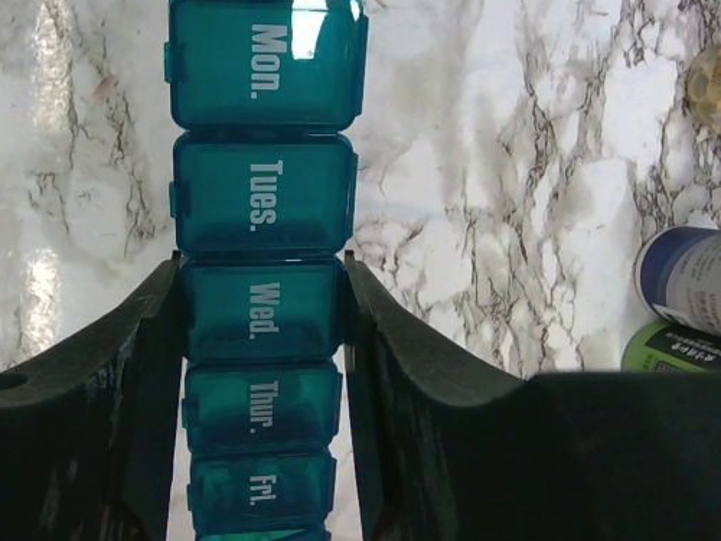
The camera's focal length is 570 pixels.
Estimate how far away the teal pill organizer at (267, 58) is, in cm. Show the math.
True size ≈ 4.0 cm
Edge pixels: (164, 56), (363, 64)
Apparent size = √((363 - 164)² + (64 - 56)²) = 199 px
Distance from the camera = focal length · true size / apparent size = 570 · 4.0 / 199 = 11.5 cm
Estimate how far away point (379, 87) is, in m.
0.271
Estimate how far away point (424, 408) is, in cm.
6.4
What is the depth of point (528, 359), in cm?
29.1
